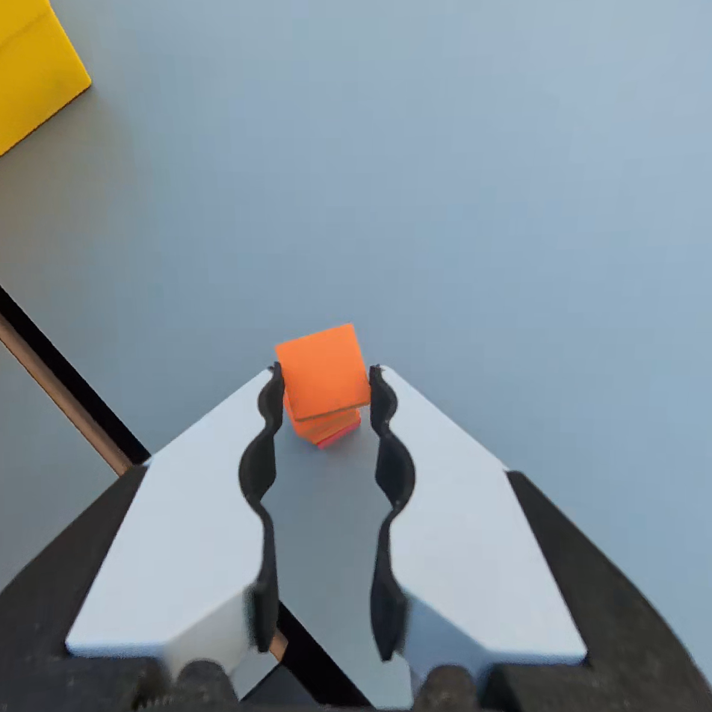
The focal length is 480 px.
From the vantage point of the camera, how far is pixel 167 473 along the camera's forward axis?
3.45 inches

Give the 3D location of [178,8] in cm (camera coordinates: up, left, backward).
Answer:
(21.0, 11.1, -32.3)

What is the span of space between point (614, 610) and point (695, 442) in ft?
0.76

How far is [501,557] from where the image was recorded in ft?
0.24

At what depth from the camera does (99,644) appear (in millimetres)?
57

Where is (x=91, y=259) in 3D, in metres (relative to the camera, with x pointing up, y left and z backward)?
(0.053, 0.154, -0.282)

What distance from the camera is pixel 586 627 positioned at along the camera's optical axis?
6.3 centimetres

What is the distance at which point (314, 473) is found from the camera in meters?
0.25

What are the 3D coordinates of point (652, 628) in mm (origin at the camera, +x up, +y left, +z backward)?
(-38, -40, -64)

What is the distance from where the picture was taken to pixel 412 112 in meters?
0.30

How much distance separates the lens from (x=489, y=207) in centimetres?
28.9

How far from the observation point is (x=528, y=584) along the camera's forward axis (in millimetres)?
69

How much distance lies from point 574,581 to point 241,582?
49 mm

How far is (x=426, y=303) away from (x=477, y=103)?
12.4 centimetres

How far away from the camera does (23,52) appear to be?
26.3 centimetres
